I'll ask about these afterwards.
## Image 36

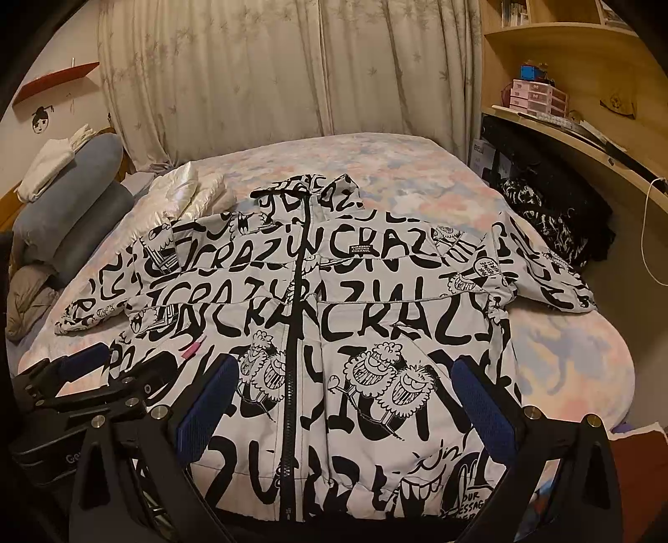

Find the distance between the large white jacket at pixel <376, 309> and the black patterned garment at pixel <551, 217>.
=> 102.6 centimeters
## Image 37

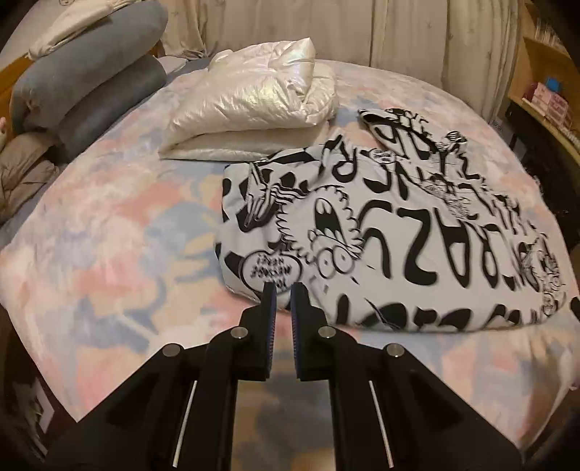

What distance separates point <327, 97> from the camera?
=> 36.4 centimeters
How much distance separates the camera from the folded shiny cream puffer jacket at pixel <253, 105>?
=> 31.2 centimeters
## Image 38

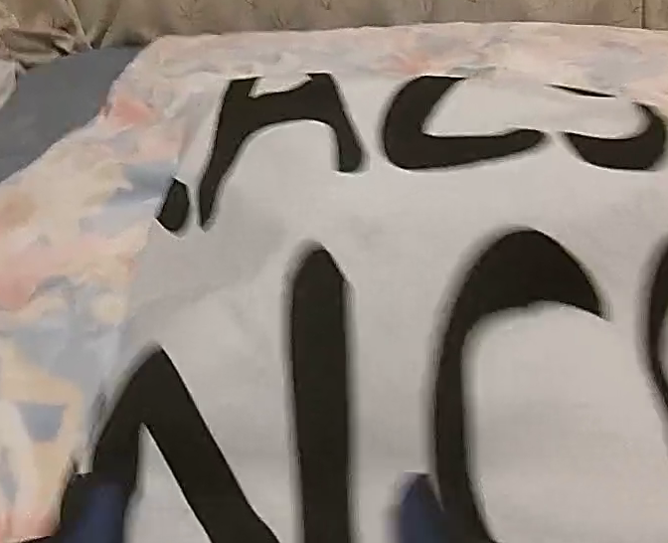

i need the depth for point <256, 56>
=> 90.9 centimeters
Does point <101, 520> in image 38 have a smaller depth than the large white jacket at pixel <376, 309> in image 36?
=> Yes
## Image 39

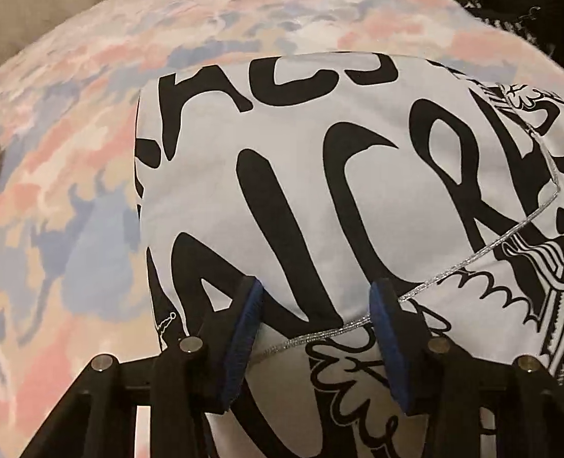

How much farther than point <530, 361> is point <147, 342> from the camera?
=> 14.4 centimeters
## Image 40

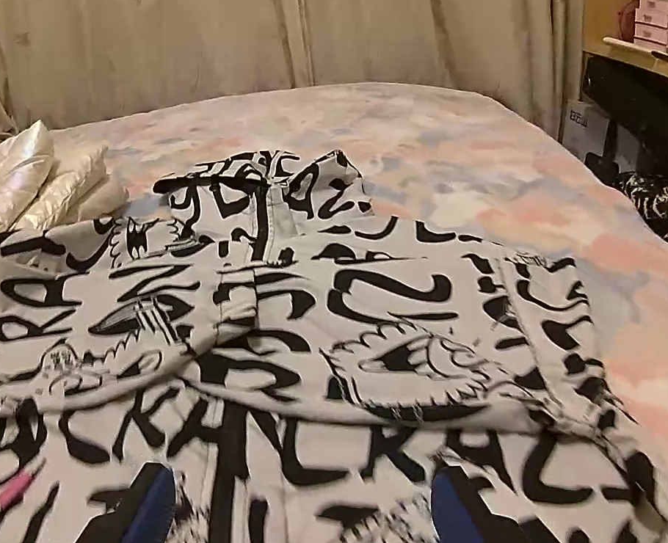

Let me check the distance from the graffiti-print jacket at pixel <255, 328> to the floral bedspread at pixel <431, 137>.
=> 81.0 centimeters
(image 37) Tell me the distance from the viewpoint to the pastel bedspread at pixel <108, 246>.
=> 25.7 centimeters
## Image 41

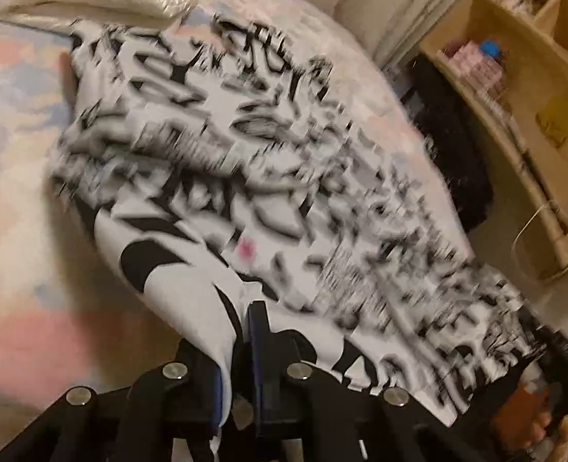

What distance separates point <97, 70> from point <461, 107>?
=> 173.4 centimeters
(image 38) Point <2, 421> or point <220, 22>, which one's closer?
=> Point <2, 421>
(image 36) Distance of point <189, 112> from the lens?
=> 143.1 centimeters
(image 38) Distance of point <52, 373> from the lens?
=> 39.3 centimeters
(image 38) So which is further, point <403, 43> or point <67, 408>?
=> Point <403, 43>
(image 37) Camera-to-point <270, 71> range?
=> 33.1 centimeters
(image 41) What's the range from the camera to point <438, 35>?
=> 144.7 centimeters
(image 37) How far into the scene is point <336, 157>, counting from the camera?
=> 35.2 centimeters
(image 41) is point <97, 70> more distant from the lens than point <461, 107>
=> No
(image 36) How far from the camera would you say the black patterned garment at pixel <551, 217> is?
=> 81.5 centimeters
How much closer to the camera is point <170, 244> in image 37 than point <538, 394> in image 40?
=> 11.1 centimeters
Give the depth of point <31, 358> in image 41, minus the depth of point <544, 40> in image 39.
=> -39.4 centimeters
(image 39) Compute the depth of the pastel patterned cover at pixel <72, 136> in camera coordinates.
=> 36.7 centimeters
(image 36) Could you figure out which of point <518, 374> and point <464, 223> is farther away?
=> Point <464, 223>
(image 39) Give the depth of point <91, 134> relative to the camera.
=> 35.8 centimeters
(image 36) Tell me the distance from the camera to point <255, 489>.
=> 22.1 centimeters
